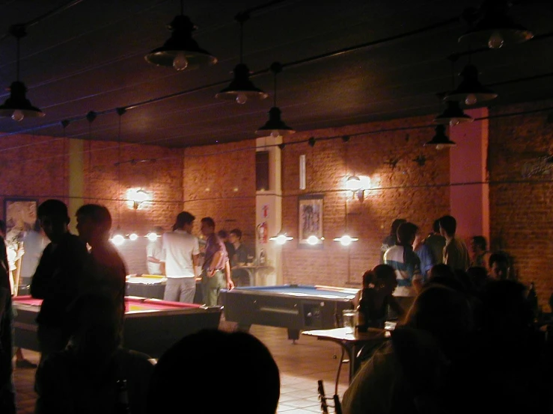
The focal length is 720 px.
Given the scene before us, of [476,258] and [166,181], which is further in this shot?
[166,181]

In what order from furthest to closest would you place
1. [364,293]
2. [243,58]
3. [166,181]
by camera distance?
[166,181]
[243,58]
[364,293]

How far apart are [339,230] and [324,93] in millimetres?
3755

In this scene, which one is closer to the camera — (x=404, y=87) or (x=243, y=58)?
(x=243, y=58)

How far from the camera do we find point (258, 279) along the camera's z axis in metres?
13.8

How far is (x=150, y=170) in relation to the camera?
15.2 meters

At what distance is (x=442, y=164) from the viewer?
11.2 metres

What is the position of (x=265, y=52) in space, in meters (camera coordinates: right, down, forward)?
(-0.12, -1.61, 7.48)

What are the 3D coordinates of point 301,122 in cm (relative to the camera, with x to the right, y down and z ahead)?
(43, -143, 1223)

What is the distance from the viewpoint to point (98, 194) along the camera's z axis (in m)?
14.4

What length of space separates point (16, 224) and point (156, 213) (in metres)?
3.03

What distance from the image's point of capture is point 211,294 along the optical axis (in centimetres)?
1023

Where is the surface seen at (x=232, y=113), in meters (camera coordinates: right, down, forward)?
(-0.70, -1.47, 11.33)

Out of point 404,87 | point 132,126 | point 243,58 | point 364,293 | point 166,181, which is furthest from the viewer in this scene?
point 166,181

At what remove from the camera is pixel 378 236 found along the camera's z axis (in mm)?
12141

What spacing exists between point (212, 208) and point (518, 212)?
6765mm

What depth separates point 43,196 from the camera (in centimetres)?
1358

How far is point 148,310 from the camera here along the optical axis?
6.75 m

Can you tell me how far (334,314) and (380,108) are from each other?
381 cm

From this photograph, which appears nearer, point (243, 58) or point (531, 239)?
point (243, 58)

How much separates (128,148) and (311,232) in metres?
4.36

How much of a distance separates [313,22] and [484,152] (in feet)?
16.8

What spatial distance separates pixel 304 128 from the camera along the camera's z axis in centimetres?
1288
